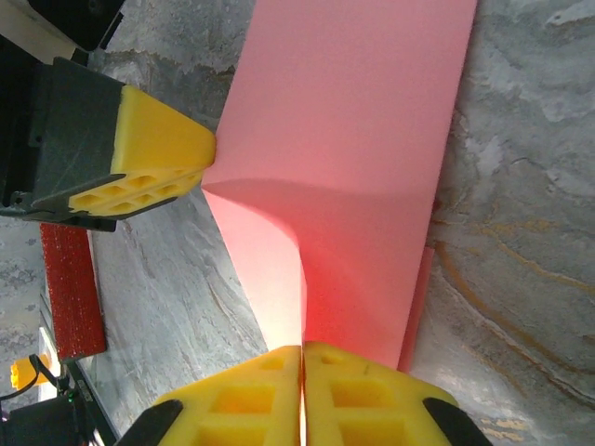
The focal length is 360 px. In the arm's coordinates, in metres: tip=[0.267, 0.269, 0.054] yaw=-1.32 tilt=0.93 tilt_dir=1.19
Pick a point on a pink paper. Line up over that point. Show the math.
Pink paper: pixel (319, 186)
Going straight down, the gripper lands at: (375, 337)
Error right in the picture: about -0.018 m
Error up in the picture: about 0.050 m
Picture right, in the arm's axes = (cos(yaw), sin(yaw)) = (cos(-1.32), sin(-1.32)) = (0.248, -0.969)
Picture up, in the arm's axes = (-sin(yaw), cos(yaw)) = (0.969, 0.248)
Move = error right * picture right + error up * picture up = -0.018 * (0.248, -0.969) + 0.050 * (0.969, 0.248) = (0.044, 0.030) m
Goal = tip + move = (0.267, 0.269) + (0.044, 0.030) = (0.311, 0.299) m
Distance to move = sqrt(0.044^2 + 0.030^2) = 0.053 m
Lined up before the move (within 0.02 m)? 0.053 >= 0.02, so no
